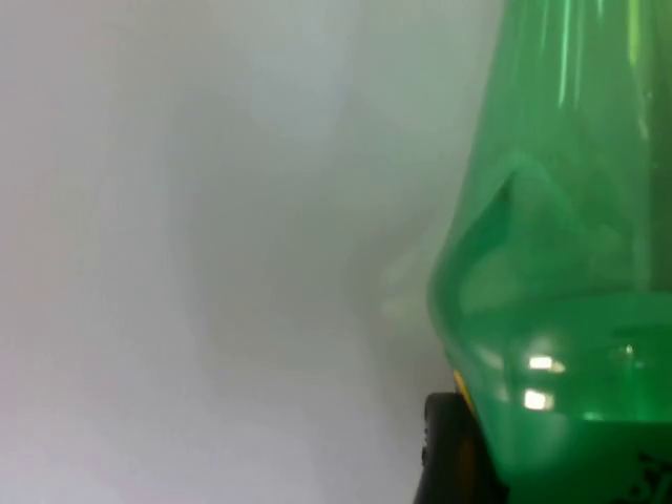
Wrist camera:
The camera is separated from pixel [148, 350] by 0.123 m.
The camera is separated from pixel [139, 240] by 0.120 m.
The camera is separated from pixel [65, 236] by 0.118 m.
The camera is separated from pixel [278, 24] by 0.119 m.
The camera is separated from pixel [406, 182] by 0.127 m.
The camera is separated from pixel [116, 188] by 0.118 m.
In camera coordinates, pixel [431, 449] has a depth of 0.094 m.
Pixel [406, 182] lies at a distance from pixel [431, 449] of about 0.054 m.
